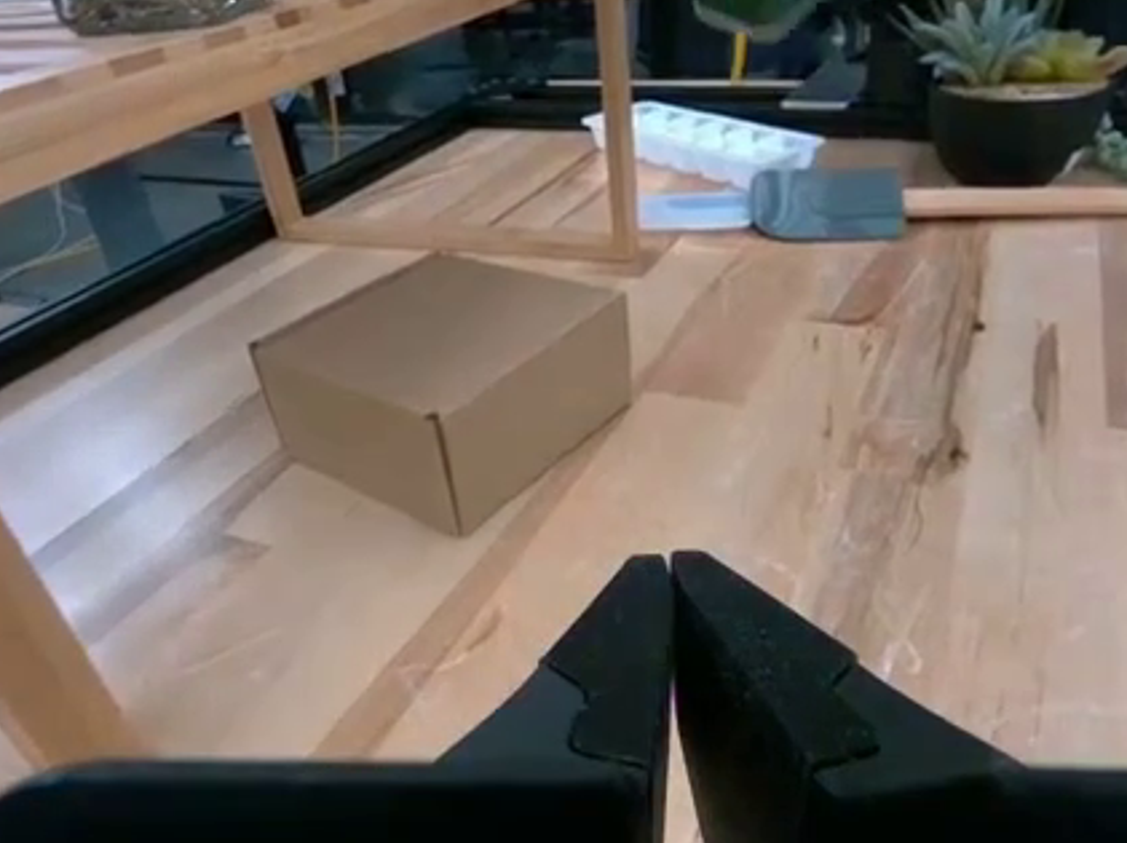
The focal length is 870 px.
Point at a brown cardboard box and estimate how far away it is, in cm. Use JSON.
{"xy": [453, 384], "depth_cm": 30.7}
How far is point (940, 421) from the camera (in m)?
0.347
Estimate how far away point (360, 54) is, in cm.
27.0
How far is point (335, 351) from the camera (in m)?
0.335
